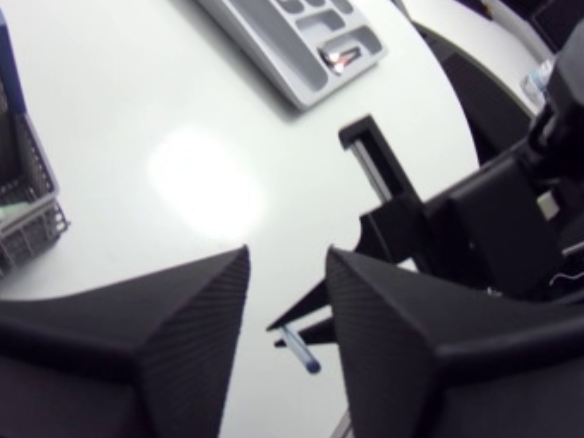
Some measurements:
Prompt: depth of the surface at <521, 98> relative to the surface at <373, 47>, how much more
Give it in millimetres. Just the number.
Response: 411

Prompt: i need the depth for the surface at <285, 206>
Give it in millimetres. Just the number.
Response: 445

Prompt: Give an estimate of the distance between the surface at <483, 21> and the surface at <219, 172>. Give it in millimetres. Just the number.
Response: 1303

